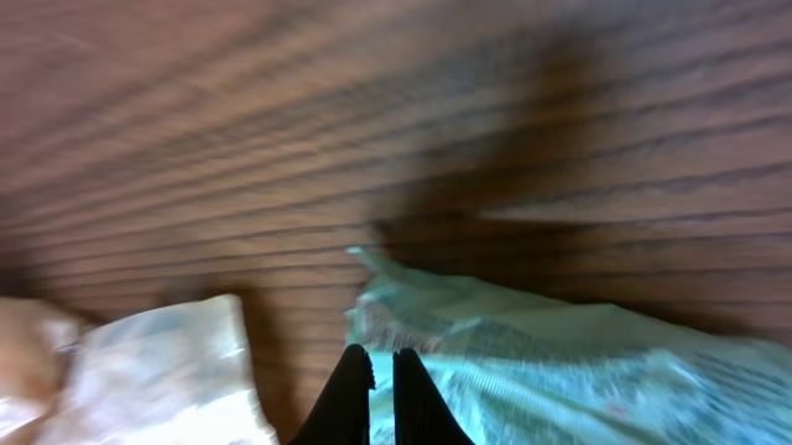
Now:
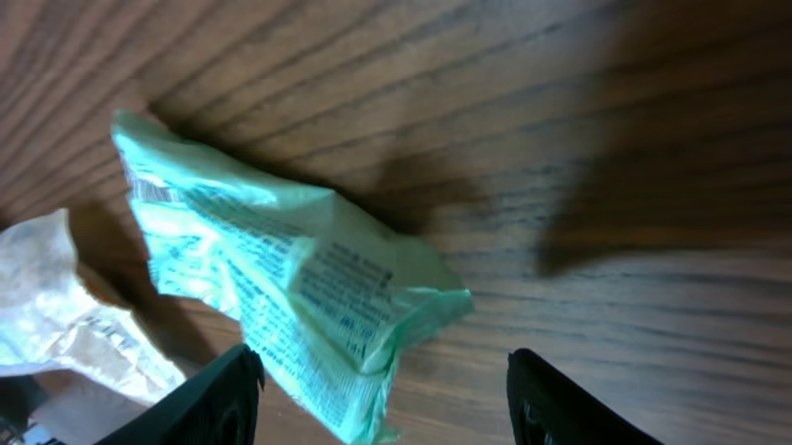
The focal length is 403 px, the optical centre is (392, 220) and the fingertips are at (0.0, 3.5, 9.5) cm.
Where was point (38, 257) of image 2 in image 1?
[192, 360]
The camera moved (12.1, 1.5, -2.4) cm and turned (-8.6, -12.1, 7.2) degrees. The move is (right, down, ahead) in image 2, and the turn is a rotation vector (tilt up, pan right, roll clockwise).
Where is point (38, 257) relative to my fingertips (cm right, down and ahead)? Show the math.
Same point in image 1: (192, 360)
Lens distortion: small
Corrected for the turn = (192, 360) rotated by (8.6, 12.1, -7.2) degrees = (308, 304)
Parallax in x = 308 - 38 = 270 px
Pixels from centre = 308 - 392 = -84 px
Depth = (focal length * move right - pixels from centre * move ahead) / parallax = (403 * 12.1 - (-84) * (-2.4)) / 270 = (4876.3 - 201.6) / 270 = 4674.7 / 270 = 17.3 cm
Right of the camera ~ -15.4 cm
Down from the camera ~ 1.6 cm
Offset = (right, down, depth) - fingertips = (-15.4, 1.6, 17.3) - (0.0, 3.5, 9.5) = (-15.4, -1.9, 7.8) cm
Between the fingers? no
